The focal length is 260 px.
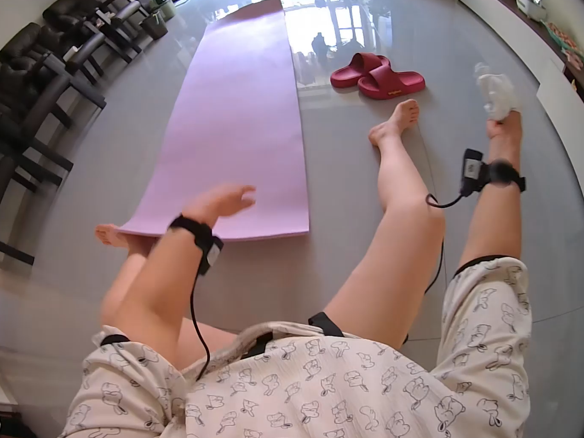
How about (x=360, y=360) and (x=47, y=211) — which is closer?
(x=360, y=360)

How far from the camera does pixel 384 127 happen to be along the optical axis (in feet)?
2.382

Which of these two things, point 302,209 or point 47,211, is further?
point 47,211

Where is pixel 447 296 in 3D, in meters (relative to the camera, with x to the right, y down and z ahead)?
(0.196, 0.091, 0.271)

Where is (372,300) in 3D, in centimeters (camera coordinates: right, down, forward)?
(14.5, 14.1, 42.7)

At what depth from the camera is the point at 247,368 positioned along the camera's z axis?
0.315m

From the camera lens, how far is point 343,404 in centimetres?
20.4

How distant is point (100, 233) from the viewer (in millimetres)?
710

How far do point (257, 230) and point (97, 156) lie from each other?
4.396ft

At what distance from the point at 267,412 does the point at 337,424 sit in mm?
90

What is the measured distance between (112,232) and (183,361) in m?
0.524

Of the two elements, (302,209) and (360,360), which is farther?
(302,209)

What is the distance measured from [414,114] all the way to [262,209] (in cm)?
56.8

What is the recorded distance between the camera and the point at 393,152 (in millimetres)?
640

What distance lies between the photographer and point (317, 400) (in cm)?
22.6

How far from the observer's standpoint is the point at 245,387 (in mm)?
270

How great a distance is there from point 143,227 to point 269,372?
1.870 feet

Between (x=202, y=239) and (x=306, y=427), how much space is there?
27.8 centimetres

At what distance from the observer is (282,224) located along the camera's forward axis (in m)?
0.652

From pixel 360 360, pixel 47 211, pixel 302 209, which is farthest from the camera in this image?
pixel 47 211

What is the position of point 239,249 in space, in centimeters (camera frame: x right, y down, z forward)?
(-12.8, 7.6, 63.5)

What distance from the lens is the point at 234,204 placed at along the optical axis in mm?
434

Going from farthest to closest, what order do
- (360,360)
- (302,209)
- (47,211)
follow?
1. (47,211)
2. (302,209)
3. (360,360)
